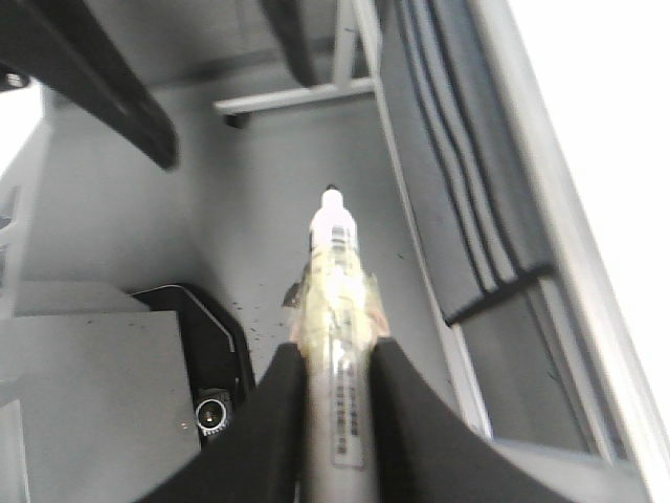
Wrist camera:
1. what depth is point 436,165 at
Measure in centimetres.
Point 436,165 sits about 54.3 centimetres away.
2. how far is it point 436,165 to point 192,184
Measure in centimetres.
Around 79.1 centimetres, point to point.
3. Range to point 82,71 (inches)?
Close to 4.9 inches.
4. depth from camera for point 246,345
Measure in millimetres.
About 1075 millimetres.
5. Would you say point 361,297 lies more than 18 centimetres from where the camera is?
no
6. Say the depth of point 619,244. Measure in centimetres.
I'd estimate 26.0 centimetres.
